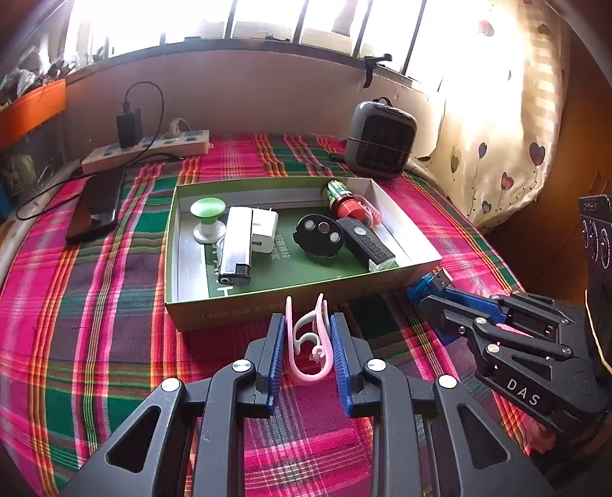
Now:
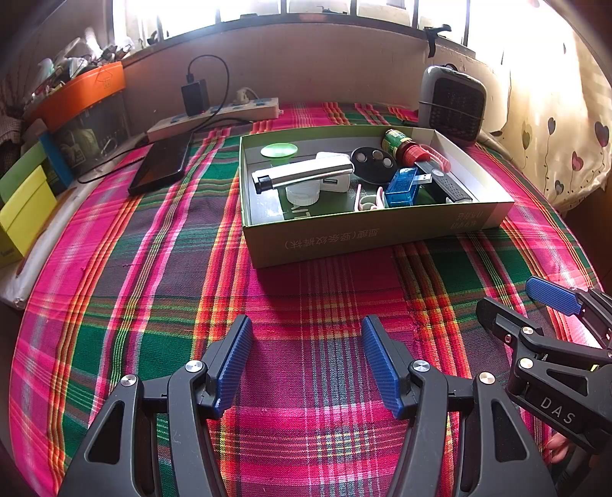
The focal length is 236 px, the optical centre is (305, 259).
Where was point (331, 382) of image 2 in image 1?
[272, 427]
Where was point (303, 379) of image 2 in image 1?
[250, 427]
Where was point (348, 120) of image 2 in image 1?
[275, 156]
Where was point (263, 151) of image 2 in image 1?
[193, 208]
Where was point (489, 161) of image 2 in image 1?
[414, 192]
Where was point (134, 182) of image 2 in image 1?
[71, 228]
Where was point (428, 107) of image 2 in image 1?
[356, 143]
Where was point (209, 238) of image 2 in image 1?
[148, 302]
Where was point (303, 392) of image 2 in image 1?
[252, 437]
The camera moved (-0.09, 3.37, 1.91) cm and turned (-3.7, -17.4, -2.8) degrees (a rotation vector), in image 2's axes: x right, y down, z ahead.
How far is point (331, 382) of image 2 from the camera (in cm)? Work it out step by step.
In image 1: (272, 427)
Lens distortion: too large to triangulate
Depth by eye ~ 10.6 cm
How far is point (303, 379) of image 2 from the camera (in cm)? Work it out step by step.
In image 1: (250, 427)
Lens distortion: too large to triangulate
Depth by eye ~ 10.7 cm
